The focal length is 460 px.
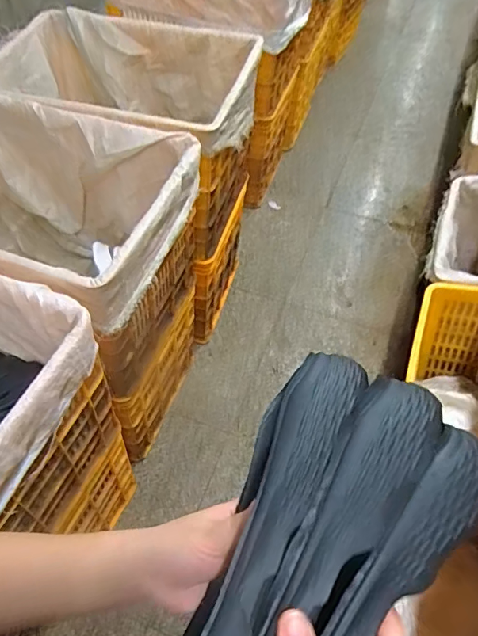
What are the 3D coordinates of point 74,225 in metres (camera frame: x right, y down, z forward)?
(-0.473, -0.254, 1.312)

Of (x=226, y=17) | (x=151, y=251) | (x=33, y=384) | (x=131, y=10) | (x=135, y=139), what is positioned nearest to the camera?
(x=33, y=384)

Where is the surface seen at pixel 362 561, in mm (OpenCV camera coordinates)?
(69, 139, 252)

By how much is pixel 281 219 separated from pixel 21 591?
6.766 feet

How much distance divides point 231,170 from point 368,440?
1.231m

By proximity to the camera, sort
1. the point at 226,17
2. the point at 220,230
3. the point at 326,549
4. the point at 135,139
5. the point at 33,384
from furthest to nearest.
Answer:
the point at 226,17 → the point at 220,230 → the point at 135,139 → the point at 33,384 → the point at 326,549

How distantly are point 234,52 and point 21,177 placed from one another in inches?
26.88

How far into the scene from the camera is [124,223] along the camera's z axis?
1.272m

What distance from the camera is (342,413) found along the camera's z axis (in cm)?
26.8

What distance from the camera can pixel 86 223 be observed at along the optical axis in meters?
1.294

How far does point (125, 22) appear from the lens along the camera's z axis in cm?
146.1

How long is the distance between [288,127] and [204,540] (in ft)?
7.815

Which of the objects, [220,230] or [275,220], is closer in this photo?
[220,230]

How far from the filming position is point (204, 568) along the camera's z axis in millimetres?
296

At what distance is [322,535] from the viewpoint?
245mm

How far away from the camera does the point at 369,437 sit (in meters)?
0.260

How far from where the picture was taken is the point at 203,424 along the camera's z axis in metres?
1.513

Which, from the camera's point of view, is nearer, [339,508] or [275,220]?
[339,508]

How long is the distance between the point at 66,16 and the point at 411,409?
1.563 metres

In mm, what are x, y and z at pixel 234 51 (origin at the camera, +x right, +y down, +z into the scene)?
(-27, -719, 1403)

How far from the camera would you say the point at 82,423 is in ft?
2.728

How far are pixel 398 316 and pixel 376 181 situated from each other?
2.734 ft

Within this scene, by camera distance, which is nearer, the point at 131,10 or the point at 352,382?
the point at 352,382
